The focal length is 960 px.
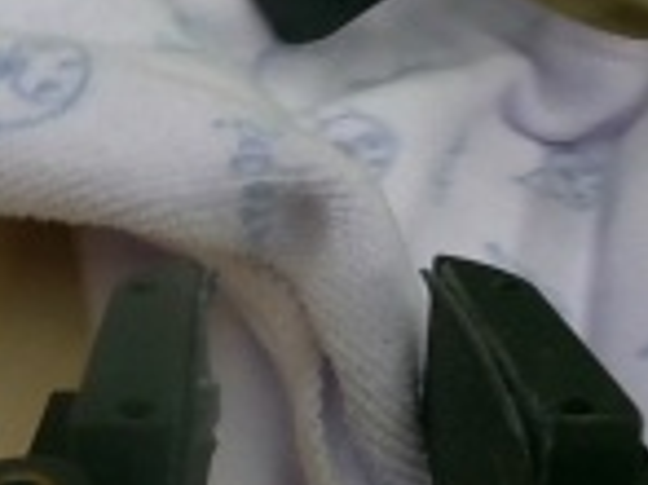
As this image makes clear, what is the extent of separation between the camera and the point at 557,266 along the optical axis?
8.11 inches

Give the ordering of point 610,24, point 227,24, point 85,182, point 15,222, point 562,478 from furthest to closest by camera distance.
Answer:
point 610,24
point 227,24
point 15,222
point 85,182
point 562,478

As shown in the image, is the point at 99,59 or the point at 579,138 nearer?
the point at 99,59

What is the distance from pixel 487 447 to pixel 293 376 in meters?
0.042

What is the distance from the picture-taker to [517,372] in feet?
0.272

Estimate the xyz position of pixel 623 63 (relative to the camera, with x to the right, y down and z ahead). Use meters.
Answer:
(0.072, -0.043, 0.242)

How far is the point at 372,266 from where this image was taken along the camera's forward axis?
11.9 cm

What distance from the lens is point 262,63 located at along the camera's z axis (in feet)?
0.715

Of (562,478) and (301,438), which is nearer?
(562,478)

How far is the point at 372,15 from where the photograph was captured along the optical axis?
242 millimetres

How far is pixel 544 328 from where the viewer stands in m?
0.092

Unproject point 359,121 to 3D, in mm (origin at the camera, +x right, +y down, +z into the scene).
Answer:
(7, -26, 212)

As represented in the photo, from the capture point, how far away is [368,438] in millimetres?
113

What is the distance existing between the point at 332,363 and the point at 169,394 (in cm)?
4.5

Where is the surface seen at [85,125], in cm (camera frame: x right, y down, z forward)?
(-2.9, -1.4, 11.5)

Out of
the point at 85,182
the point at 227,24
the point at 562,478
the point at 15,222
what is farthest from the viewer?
the point at 227,24

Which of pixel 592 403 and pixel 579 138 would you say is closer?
pixel 592 403

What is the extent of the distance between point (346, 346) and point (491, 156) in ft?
0.372

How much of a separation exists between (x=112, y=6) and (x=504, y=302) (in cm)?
9.8

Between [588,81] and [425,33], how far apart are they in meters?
0.041

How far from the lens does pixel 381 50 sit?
0.766 feet

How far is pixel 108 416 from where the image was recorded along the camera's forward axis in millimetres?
75

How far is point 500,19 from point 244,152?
0.152 metres
